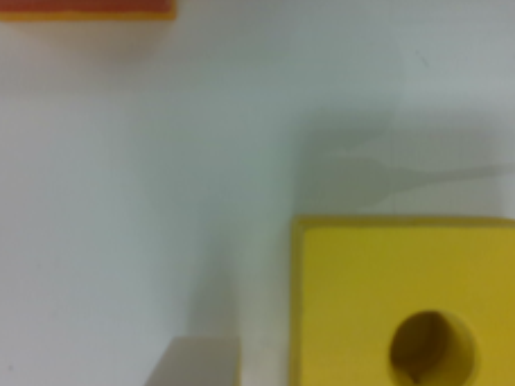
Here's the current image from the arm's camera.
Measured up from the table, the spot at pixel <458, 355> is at 22 mm.
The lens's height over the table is 160 mm.
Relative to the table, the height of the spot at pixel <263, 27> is 0 mm.
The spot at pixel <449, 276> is 30 mm above the table.
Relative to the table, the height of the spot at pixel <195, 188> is 0 mm.
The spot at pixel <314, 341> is 30 mm above the table.
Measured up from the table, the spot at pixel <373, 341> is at 30 mm.
